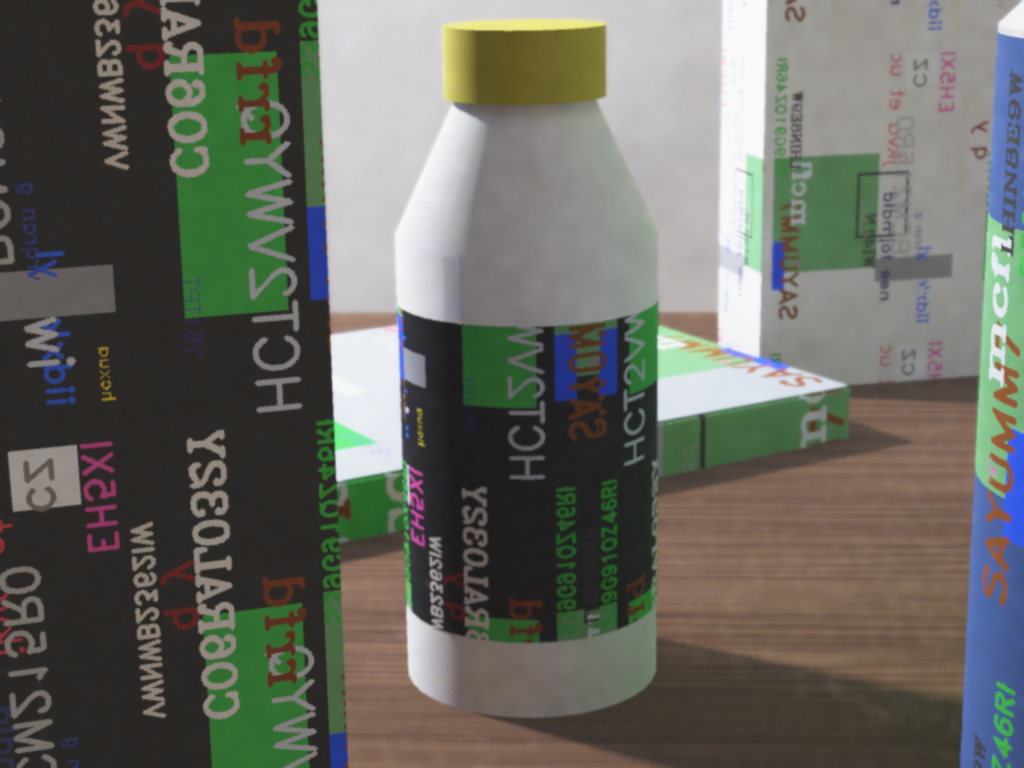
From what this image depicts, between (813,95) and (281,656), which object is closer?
(281,656)

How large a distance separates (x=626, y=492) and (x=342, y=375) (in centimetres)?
20.8

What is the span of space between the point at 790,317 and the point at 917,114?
0.072 metres

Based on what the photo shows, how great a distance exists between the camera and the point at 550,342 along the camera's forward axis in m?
0.329

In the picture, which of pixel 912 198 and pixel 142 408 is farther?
pixel 912 198

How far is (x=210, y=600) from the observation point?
20.2 cm

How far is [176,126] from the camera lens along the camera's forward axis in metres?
0.189

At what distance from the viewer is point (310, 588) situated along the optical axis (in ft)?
0.673

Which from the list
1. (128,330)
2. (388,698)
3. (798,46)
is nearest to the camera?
(128,330)

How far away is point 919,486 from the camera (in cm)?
47.9

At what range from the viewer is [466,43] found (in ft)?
1.080

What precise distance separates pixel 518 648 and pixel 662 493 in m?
0.139

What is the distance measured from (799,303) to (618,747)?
25.7 centimetres

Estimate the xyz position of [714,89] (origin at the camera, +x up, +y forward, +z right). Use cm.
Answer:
(12.6, 79.5, 8.7)

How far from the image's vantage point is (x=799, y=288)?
1.850ft

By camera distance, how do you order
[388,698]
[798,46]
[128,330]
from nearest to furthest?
[128,330]
[388,698]
[798,46]

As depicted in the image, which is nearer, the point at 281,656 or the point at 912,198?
the point at 281,656

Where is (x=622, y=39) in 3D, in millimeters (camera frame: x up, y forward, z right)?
(147, 792, 47)

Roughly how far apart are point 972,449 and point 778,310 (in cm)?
8.1

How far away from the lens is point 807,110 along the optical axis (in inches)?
21.67

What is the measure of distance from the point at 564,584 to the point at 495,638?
17mm

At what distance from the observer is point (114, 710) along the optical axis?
201mm

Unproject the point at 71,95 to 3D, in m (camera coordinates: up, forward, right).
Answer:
(0.029, 0.185, -0.044)
